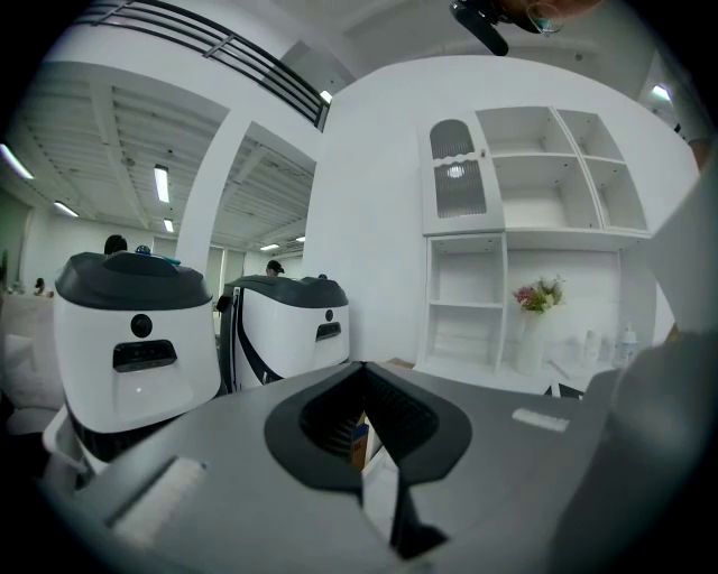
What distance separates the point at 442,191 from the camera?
1.870 feet

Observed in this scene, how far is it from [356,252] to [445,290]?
59.9 cm

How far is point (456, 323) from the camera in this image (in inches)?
28.07

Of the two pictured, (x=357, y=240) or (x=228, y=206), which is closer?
(x=357, y=240)

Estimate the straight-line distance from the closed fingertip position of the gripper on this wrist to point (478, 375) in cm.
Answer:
58.7

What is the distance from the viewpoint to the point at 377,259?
3.256 feet

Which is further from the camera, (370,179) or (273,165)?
(273,165)

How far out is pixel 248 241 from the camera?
4.672 meters

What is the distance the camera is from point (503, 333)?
0.441m

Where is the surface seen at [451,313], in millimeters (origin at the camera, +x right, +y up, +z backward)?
(421, -136, -730)

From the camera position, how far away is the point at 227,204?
256.3 cm

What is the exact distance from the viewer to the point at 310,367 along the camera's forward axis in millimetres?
615

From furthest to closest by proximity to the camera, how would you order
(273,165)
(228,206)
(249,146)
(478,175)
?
(228,206) > (273,165) > (249,146) > (478,175)

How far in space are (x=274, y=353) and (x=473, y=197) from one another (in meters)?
0.920

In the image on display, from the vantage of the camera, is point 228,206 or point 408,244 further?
point 228,206

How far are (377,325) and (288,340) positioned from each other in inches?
20.94

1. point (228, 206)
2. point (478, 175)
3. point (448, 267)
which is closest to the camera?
point (478, 175)

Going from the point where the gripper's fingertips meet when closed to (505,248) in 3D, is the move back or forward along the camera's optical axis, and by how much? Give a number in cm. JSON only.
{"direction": "forward", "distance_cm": 34.3}

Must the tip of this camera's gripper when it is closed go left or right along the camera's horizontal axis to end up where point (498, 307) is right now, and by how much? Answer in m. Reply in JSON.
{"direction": "right", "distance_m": 0.434}

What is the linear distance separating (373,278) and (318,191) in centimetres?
103.0

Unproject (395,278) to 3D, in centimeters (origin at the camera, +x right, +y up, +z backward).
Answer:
(18.7, 3.2, -91.8)

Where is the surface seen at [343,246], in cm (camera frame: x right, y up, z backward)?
(-12.4, 26.9, -116.2)

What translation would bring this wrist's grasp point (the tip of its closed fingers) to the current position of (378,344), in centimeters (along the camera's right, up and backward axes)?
(9.1, -30.0, -83.7)

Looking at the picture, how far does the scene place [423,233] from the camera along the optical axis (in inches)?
23.88

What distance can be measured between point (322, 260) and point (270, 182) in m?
1.860

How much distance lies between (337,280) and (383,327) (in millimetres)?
467

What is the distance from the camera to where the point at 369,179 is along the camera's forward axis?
41.94 inches
